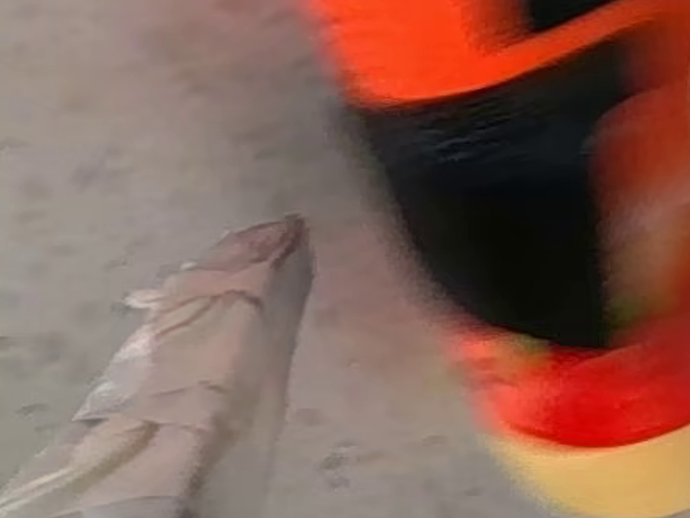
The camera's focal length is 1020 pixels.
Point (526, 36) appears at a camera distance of 114 mm.
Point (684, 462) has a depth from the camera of 157 mm.
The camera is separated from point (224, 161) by 149 mm.
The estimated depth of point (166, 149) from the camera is 144 mm.
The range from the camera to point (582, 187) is 125 mm.
